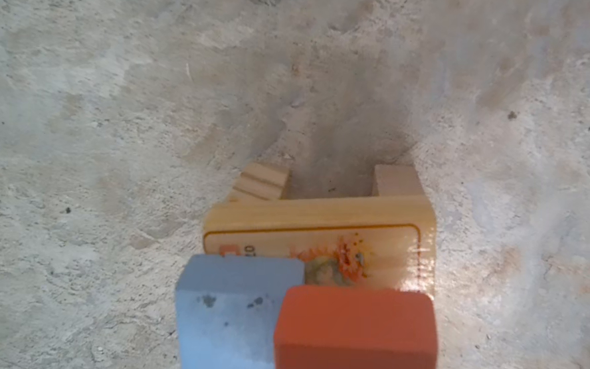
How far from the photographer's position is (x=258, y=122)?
150 millimetres

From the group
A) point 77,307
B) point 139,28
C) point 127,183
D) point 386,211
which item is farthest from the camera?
point 77,307

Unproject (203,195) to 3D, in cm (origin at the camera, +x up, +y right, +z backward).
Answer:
(-0.3, -3.1, -16.3)

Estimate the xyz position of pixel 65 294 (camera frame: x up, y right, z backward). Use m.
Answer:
(-0.039, -0.086, -0.185)

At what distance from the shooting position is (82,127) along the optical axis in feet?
0.521

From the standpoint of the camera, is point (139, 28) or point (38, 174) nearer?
point (139, 28)

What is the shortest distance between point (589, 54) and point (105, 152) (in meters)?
0.162

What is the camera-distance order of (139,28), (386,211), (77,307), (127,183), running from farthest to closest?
1. (77,307)
2. (127,183)
3. (139,28)
4. (386,211)

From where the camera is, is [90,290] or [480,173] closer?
[480,173]

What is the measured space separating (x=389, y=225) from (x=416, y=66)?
0.178 ft

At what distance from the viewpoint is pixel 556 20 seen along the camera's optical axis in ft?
0.415

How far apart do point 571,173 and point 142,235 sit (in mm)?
154

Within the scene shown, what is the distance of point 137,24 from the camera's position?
144 millimetres

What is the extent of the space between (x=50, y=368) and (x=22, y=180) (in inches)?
3.08

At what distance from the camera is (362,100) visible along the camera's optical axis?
14.3cm

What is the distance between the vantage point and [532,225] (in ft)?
0.499

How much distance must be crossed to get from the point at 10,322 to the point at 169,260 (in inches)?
2.79

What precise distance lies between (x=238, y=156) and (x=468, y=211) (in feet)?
0.272

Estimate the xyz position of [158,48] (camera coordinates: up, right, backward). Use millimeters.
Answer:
(40, -42, -146)

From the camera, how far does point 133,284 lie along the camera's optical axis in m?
0.180

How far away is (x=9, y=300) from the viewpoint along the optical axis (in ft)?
0.618

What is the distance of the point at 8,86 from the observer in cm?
15.7

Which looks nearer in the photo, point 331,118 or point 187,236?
point 331,118
